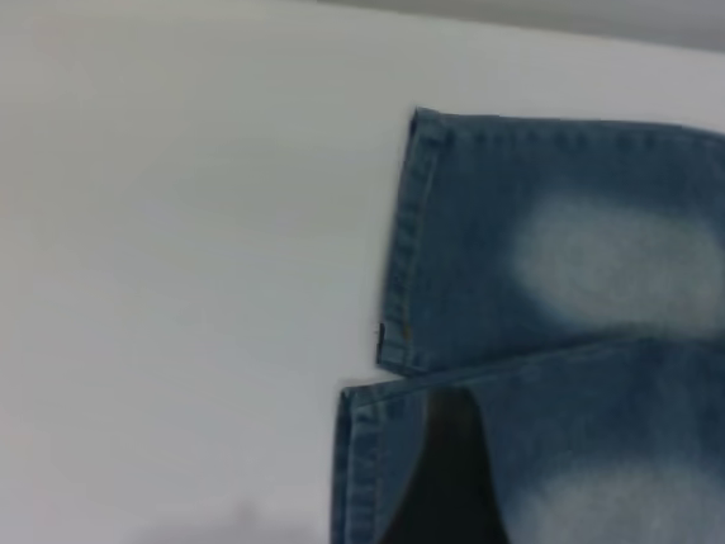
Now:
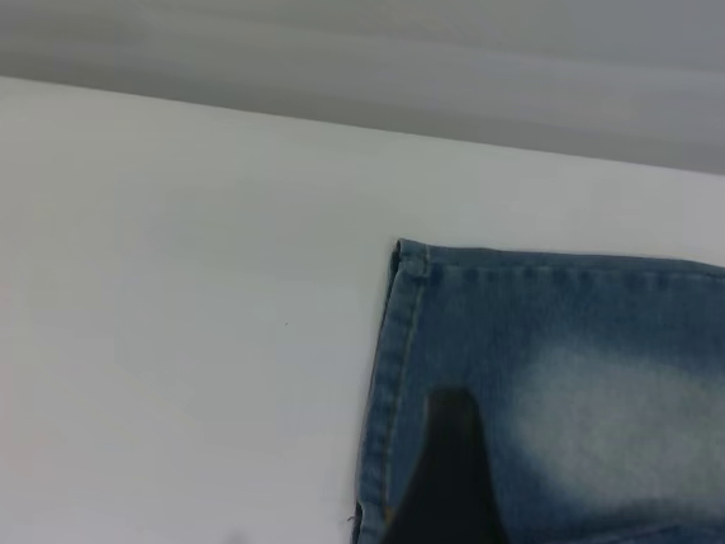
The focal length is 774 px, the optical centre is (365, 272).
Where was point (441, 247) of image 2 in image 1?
[453, 115]
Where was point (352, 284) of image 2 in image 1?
[375, 147]
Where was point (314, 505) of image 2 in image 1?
[346, 324]
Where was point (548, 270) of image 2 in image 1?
[548, 134]
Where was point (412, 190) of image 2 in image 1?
[427, 65]
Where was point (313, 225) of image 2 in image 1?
[340, 96]
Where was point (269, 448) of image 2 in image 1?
[306, 280]
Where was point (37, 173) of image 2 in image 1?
[97, 50]
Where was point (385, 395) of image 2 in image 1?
[405, 237]
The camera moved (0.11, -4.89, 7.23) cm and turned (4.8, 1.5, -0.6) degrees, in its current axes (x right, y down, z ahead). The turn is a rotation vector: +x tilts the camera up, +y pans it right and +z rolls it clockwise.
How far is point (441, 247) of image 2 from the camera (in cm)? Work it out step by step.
Same point in image 1: (453, 115)
Lens distortion: small
Without the rotation = (453, 115) rotated by (-4.8, -1.5, 0.6) degrees = (433, 183)
Parallax in y = 183 - 247 = -64 px
Pixels from centre = 183 - 272 = -89 px
Depth = (focal length * move down - pixels from centre * move ahead) / parallax = (774 * (-4.89) - (-89) * 7.23) / (-64) = (-3784.86 - (-643.47)) / (-64) = -3141.39 / (-64) = 49.1 cm
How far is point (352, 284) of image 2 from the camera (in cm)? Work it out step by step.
Same point in image 1: (375, 147)
Lens distortion: small
Without the rotation = (375, 147) rotated by (-4.8, -1.5, 0.6) degrees = (356, 213)
Parallax in y = 213 - 284 = -71 px
Pixels from centre = 213 - 272 = -59 px
Depth = (focal length * move down - pixels from centre * move ahead) / parallax = (774 * (-4.89) - (-59) * 7.23) / (-71) = (-3784.86 - (-426.57)) / (-71) = -3358.29 / (-71) = 47.3 cm
